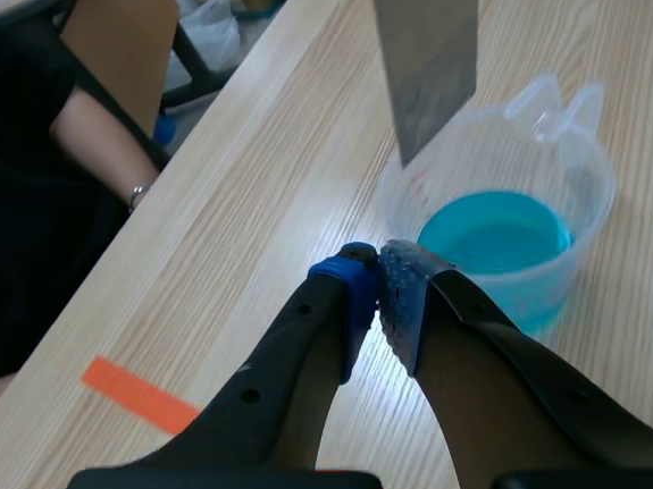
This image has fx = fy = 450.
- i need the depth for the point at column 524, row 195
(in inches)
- 9.2 in
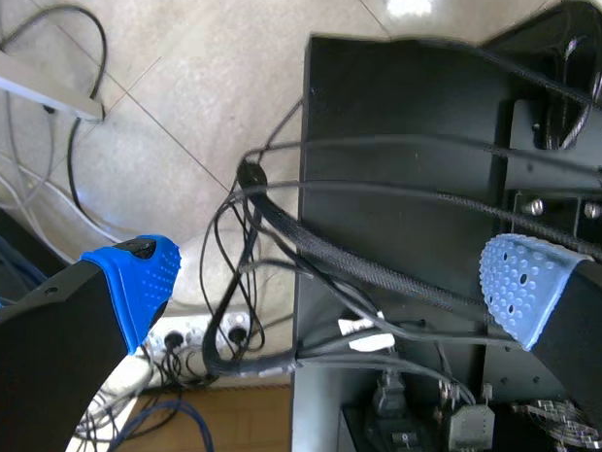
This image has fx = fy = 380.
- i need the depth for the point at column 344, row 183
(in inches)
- 11.1 in
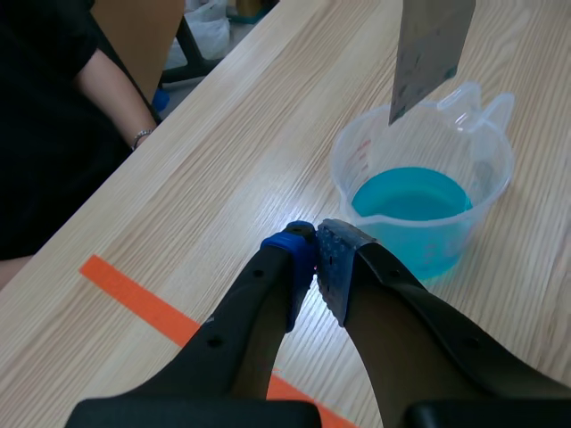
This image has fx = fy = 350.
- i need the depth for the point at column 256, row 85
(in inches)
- 16.0 in
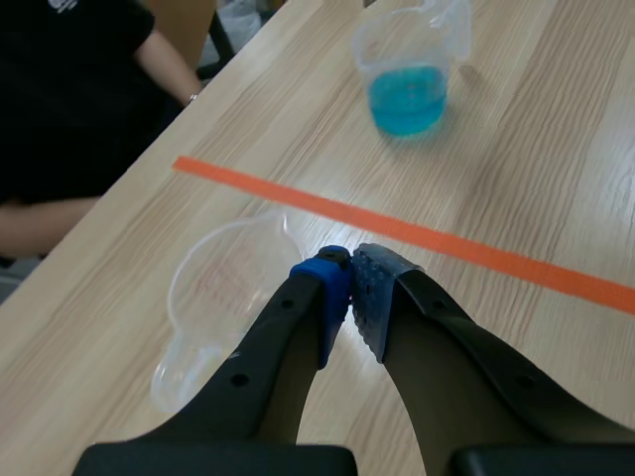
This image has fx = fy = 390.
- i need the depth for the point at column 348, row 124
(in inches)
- 16.8 in
